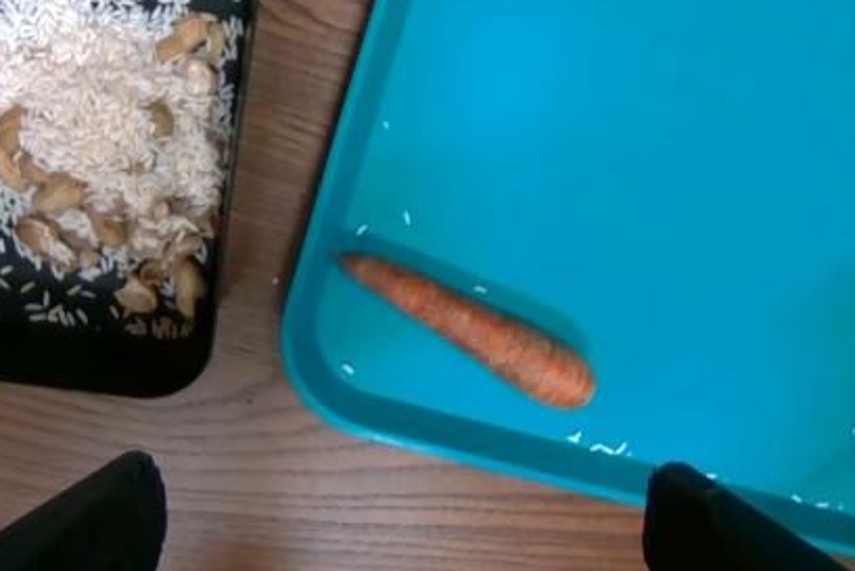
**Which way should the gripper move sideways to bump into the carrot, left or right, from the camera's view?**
right

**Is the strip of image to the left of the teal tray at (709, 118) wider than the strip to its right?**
yes

